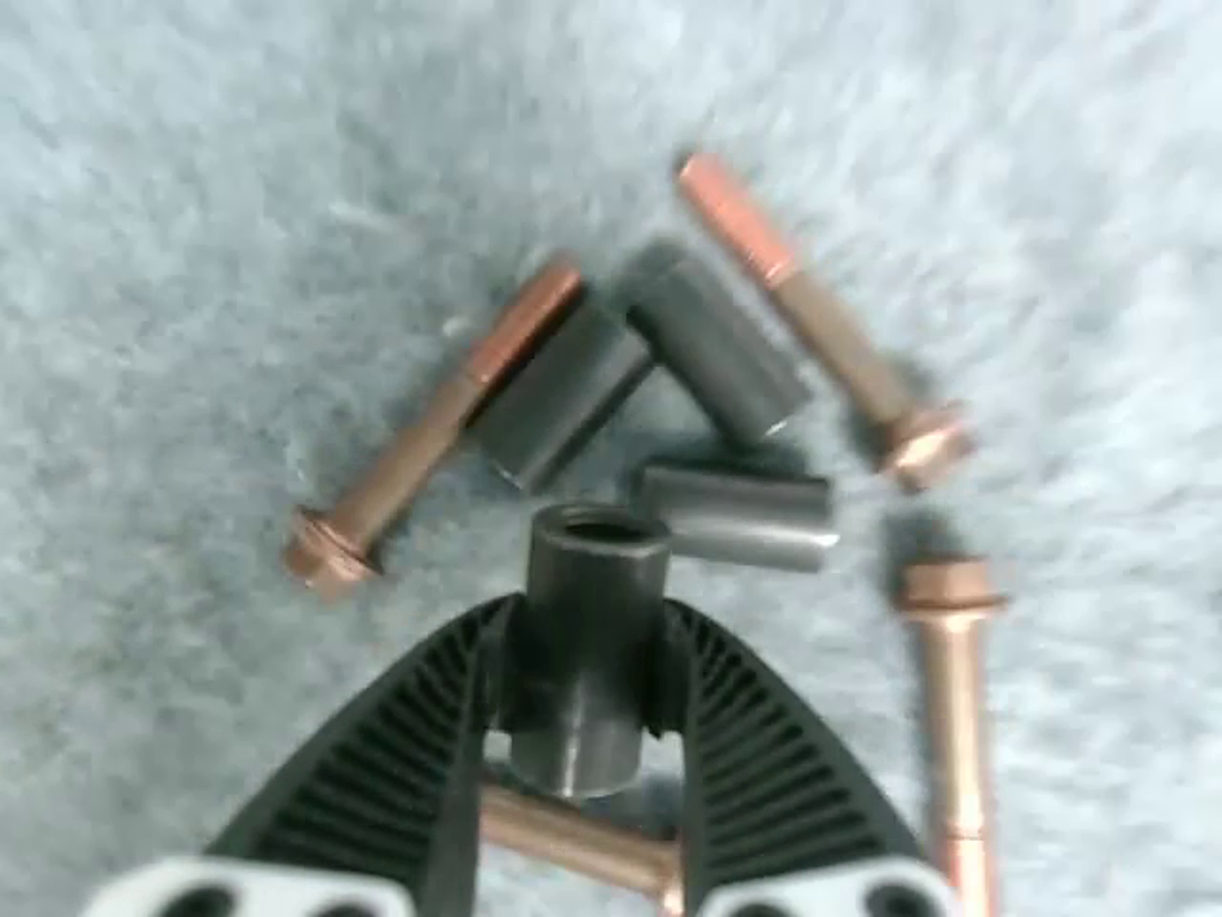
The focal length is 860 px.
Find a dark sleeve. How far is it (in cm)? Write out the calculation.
Location: (596, 554)
Opposite edges: (561, 794), (601, 505)
Apparent size = √((601 - 561)² + (794 - 505)²) = 292 px
True size ≈ 4.0 cm
Depth = focal length × true size / apparent size = 860 × 4.0 / 292 = 11.8 cm
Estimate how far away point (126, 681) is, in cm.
16.1
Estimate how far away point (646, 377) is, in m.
0.157
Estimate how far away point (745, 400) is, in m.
0.152
